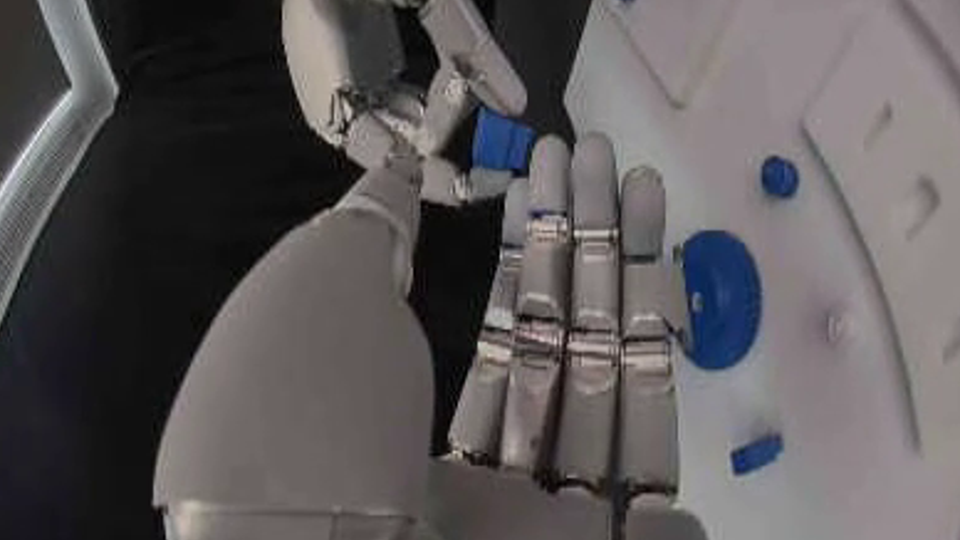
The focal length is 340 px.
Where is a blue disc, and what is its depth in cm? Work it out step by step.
Pixel: (723, 281)
Endpoints: (719, 230), (727, 366)
Span in pixels = √((727 − 719)² + (366 − 230)²) = 136 px
True span ≈ 5.4 cm
Depth = focal length × true span / span in pixels = 340 × 5.4 / 136 = 13.5 cm
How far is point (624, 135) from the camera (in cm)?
22.3
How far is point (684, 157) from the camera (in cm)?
16.2
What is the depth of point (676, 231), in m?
0.17
